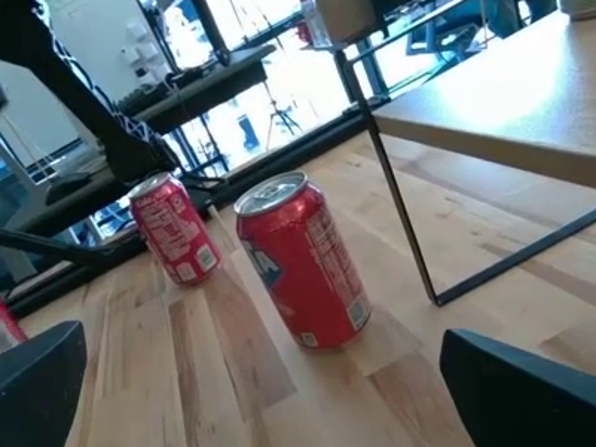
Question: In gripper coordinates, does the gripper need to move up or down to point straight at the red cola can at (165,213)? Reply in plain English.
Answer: In the gripper's frame, pointing straight at the red cola can at (165,213) requires the gripper to move down.

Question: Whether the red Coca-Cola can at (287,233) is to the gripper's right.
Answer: yes

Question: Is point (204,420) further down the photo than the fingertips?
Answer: Yes.

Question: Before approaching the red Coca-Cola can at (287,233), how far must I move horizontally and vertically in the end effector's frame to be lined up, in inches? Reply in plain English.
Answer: The in-plane displacement from the gripper axis to the red Coca-Cola can at (287,233) amounts to 1.0 in to the right and 1.4 in down.

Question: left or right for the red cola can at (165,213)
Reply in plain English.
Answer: The side of the gripper that the red cola can at (165,213) is on is the left.

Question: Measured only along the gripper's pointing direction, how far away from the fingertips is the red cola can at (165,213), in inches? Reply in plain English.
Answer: In the gripper's forward direction, the gap from the tips to the red cola can at (165,213) measures 16.3 in.

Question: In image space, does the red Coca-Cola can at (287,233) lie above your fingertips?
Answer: Yes.

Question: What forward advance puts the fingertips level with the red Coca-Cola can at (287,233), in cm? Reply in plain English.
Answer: Measured along the approach axis, the fingertips are short of the red Coca-Cola can at (287,233) by 20.4 cm.

